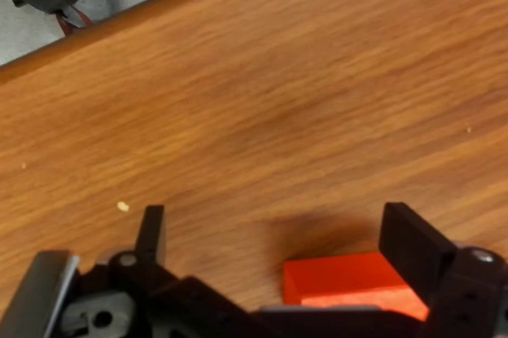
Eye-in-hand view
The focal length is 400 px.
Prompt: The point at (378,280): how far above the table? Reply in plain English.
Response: Its height is 2.4 cm.

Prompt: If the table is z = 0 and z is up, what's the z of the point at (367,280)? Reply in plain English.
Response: Its height is 2.3 cm.

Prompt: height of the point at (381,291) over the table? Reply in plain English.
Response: It's 3.2 cm up.

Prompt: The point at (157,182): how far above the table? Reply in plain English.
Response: It's 0.0 cm up.

